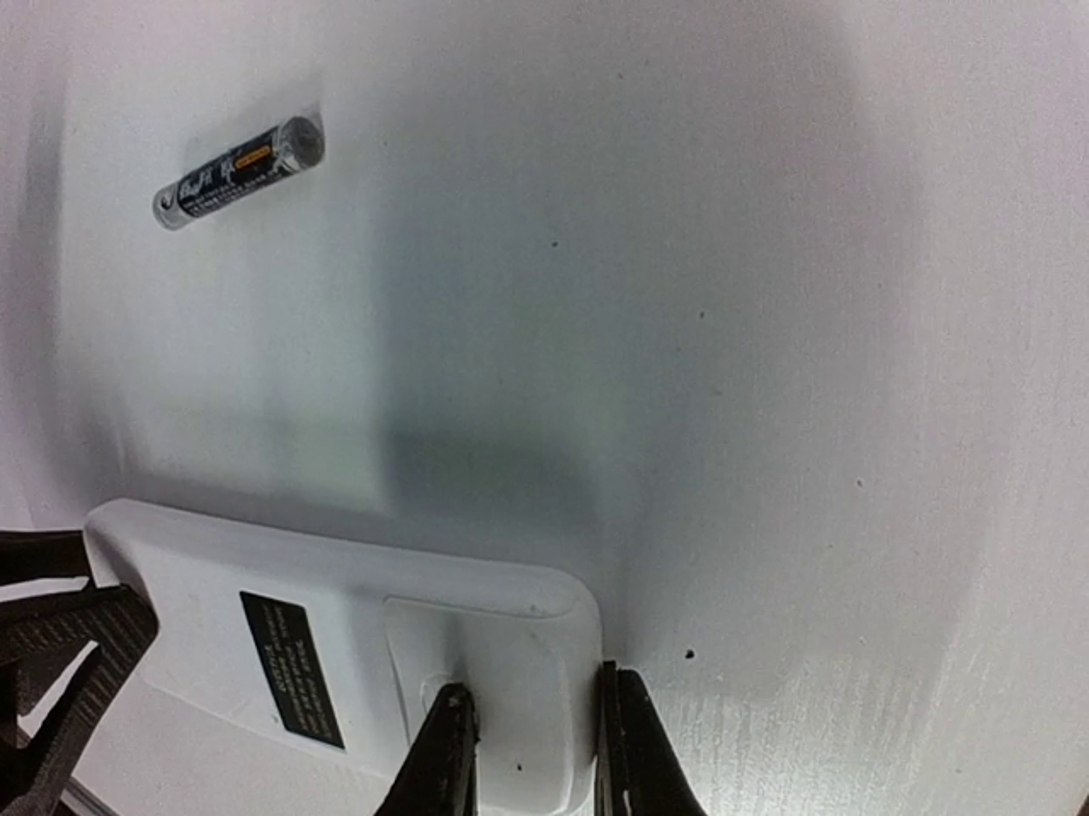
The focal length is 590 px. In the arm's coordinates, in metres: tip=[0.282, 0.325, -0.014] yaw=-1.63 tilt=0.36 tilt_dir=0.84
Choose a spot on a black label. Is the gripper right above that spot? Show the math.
Black label: pixel (278, 624)
Going straight down, the gripper lands at: (528, 707)
Offset right in the picture ≈ -0.043 m
Offset up in the picture ≈ 0.013 m
Picture right, in the arm's axes = (cos(yaw), sin(yaw)) = (cos(-1.63), sin(-1.63)) = (-0.059, -0.998)
Picture up, in the arm's axes = (-sin(yaw), cos(yaw)) = (0.998, -0.059)
Move = offset right · picture right + offset up · picture up = -0.043 · (-0.059, -0.998) + 0.013 · (0.998, -0.059) = (0.016, 0.042) m
New position = tip + move = (0.282, 0.325) + (0.016, 0.042) = (0.298, 0.367) m
Distance to move = √(0.016² + 0.042²) = 0.045 m
Lined up (within 0.02 m)? 0.045 ≥ 0.02, so no
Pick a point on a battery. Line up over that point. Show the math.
Battery: pixel (290, 148)
Going straight down, the gripper lands at: (528, 707)
Offset right in the picture ≈ -0.030 m
Offset up in the picture ≈ 0.091 m
Picture right, in the arm's axes = (cos(yaw), sin(yaw)) = (cos(-1.63), sin(-1.63)) = (-0.059, -0.998)
Picture up, in the arm's axes = (-sin(yaw), cos(yaw)) = (0.998, -0.059)
Move = offset right · picture right + offset up · picture up = -0.030 · (-0.059, -0.998) + 0.091 · (0.998, -0.059) = (0.093, 0.025) m
New position = tip + move = (0.282, 0.325) + (0.093, 0.025) = (0.375, 0.350) m
Distance to move = √(0.093² + 0.025²) = 0.096 m
Lined up before the move (within 0.02 m)? 0.096 ≥ 0.02, so no
